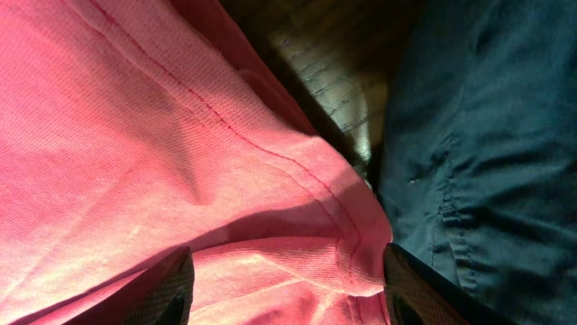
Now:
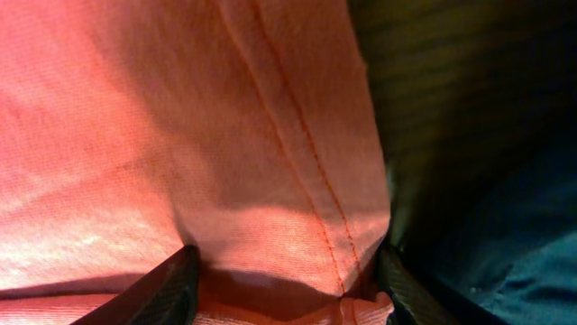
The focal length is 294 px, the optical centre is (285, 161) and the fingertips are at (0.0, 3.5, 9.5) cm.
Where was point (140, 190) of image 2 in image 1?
[146, 183]
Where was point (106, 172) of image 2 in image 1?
[120, 179]
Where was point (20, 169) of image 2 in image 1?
[71, 195]
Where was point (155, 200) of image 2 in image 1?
[159, 186]
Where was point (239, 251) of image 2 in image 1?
[230, 209]
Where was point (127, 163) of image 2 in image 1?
[130, 168]
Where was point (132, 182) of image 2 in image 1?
[139, 180]
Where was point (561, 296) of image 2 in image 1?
[497, 164]
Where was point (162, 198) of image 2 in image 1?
[163, 183]
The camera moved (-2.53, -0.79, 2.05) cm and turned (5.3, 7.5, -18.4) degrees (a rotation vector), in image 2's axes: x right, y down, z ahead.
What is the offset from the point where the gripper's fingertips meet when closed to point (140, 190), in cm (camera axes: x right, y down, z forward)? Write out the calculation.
Same point in image 1: (146, 183)
Lens distortion: small
Corrected for the turn = (146, 183) rotated by (-5.3, -7.5, 18.4) degrees = (91, 158)
Shift in x = 91 - 140 = -49 px
Pixels from centre = 91 - 285 = -194 px
Depth = (focal length · move right - pixels from centre · move ahead) / shift = (294 · (-2.53) - (-194) · 2.05) / (-49) = (-743.82 - (-397.7)) / (-49) = -346.12 / (-49) = 7.1 cm
Right of the camera = (x - centre x) · depth / focal length = (140 - 285) · 7.1 / 294 = -3.5 cm
Down from the camera = (y - centre y) · depth / focal length = (190 - 161) · 7.1 / 294 = 0.7 cm
Offset = (right, down, depth) - fingertips = (-3.5, 0.7, 7.1) - (0.0, 3.5, 9.5) = (-3.5, -2.8, -2.4) cm
Between the fingers? no
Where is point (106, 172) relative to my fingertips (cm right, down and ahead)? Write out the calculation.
Same point in image 1: (120, 179)
Lens distortion: small
Corrected for the turn = (120, 179) rotated by (-5.3, -7.5, 18.4) degrees = (64, 144)
Shift in x = 64 - 106 = -42 px
Pixels from centre = 64 - 285 = -221 px
Depth = (focal length · move right - pixels from centre · move ahead) / shift = (294 · (-2.53) - (-221) · 2.05) / (-42) = (-743.82 - (-453.05)) / (-42) = -290.77 / (-42) = 6.9 cm
Right of the camera = (x - centre x) · depth / focal length = (106 - 285) · 6.9 / 294 = -4.2 cm
Down from the camera = (y - centre y) · depth / focal length = (172 - 161) · 6.9 / 294 = 0.3 cm
Offset = (right, down, depth) - fingertips = (-4.2, 0.3, 6.9) - (0.0, 3.5, 9.5) = (-4.2, -3.2, -2.6) cm
Between the fingers? no
